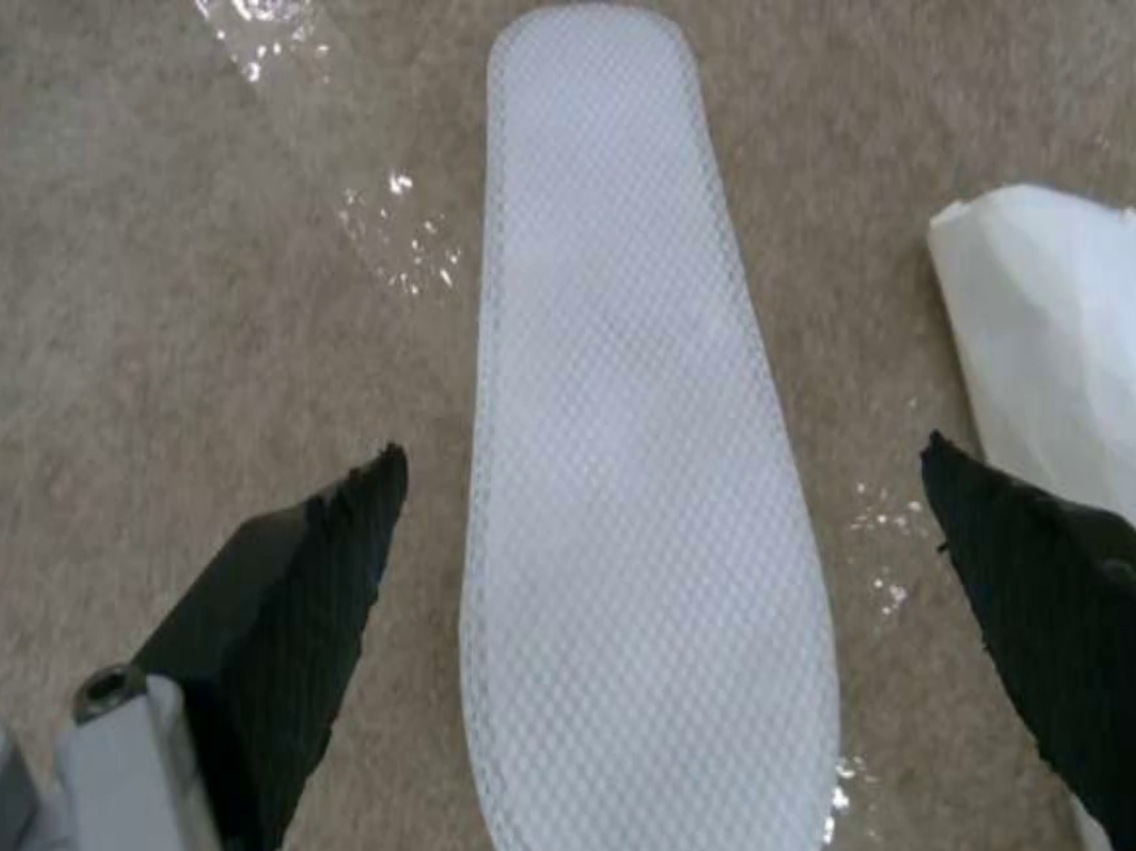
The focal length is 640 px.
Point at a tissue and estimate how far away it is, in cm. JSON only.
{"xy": [1100, 338], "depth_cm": 16.7}
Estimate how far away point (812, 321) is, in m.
0.23
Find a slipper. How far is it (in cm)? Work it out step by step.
Pixel: (643, 393)
Endpoints: (473, 449), (787, 440)
Size in the image = sqrt((787 - 473)**2 + (449 - 440)**2) = 314 px
Real size ~ 9.8 cm
Distance from the camera = focal length * real size / size in the image = 640 * 9.8 / 314 = 20.0 cm
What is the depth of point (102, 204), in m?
0.25
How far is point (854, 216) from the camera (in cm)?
23.4
